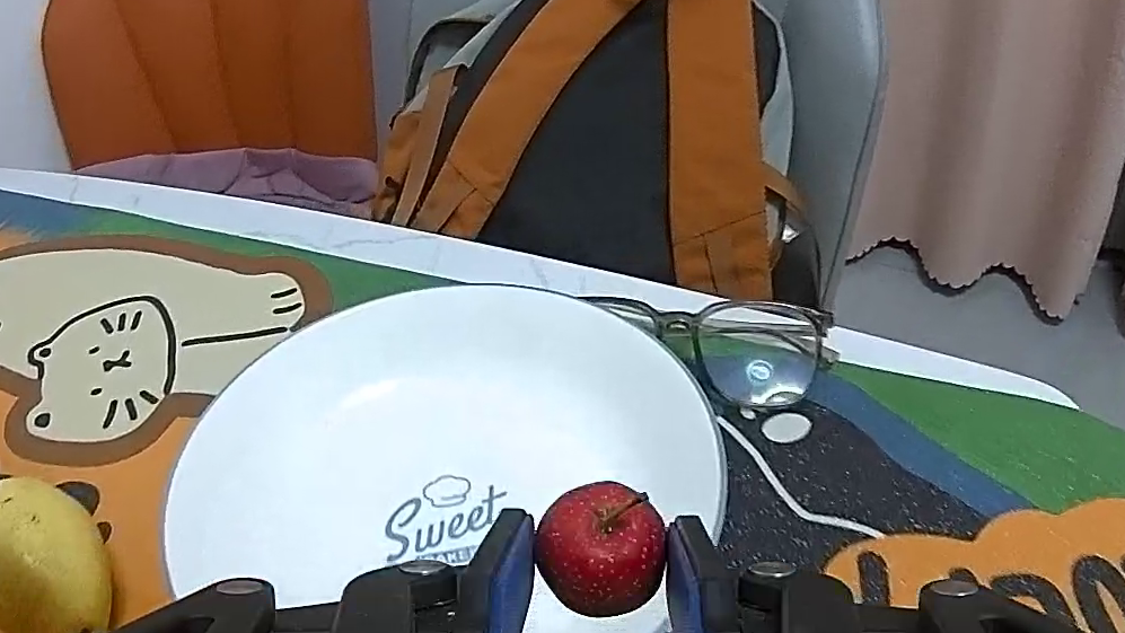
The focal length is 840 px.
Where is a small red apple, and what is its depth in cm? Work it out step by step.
Location: (599, 547)
Endpoints: (601, 482), (601, 617)
Apparent size = 617 - 482 = 135 px
Real size ≈ 2.3 cm
Distance from the camera = focal length · real size / apparent size = 840 · 2.3 / 135 = 14.3 cm
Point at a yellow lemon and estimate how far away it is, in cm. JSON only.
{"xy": [38, 564], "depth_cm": 24.8}
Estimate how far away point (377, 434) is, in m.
0.346
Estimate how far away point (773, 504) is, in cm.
32.3
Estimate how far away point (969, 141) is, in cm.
137.3
